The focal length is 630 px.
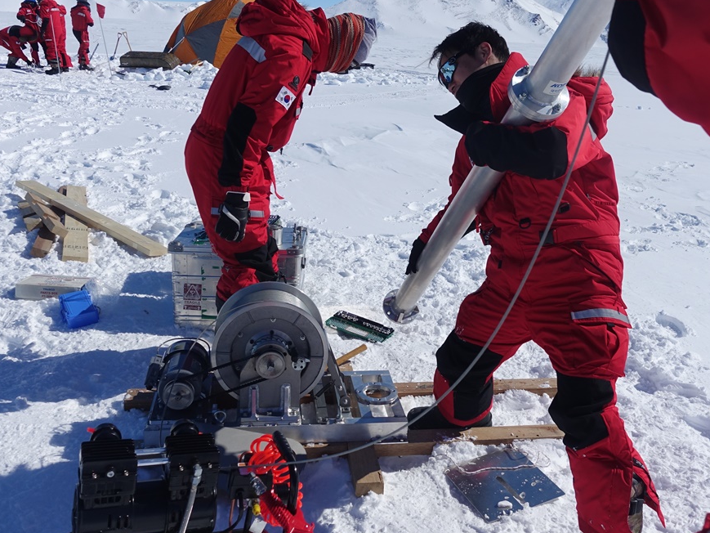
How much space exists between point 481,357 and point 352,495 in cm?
88

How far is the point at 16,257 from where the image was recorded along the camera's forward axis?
17.4ft

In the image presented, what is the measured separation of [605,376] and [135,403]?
243cm

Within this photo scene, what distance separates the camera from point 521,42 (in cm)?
5144

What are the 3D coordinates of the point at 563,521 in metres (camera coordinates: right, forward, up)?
(0.93, 2.79, -1.14)

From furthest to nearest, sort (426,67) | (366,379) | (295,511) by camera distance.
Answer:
(426,67)
(366,379)
(295,511)

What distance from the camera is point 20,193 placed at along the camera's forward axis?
648cm

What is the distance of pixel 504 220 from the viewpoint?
2.81 m

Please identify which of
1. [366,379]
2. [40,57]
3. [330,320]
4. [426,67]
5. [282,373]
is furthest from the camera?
[426,67]

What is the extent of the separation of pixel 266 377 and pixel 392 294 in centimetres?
100

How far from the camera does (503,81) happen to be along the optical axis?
264cm

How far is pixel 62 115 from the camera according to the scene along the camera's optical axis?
423 inches

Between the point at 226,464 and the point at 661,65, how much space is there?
218 cm

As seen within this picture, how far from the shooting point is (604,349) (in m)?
2.45

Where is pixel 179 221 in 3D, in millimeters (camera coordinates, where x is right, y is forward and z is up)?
(-1679, 6260, 433)

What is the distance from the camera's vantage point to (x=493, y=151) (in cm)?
237

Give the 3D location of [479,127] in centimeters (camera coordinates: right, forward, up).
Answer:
(49, 243, 54)

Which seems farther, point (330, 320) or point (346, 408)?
point (330, 320)

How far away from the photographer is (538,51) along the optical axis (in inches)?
1519

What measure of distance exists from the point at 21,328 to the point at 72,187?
250cm

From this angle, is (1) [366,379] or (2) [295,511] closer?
(2) [295,511]

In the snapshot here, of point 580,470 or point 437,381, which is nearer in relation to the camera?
point 580,470

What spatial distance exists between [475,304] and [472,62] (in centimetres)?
117
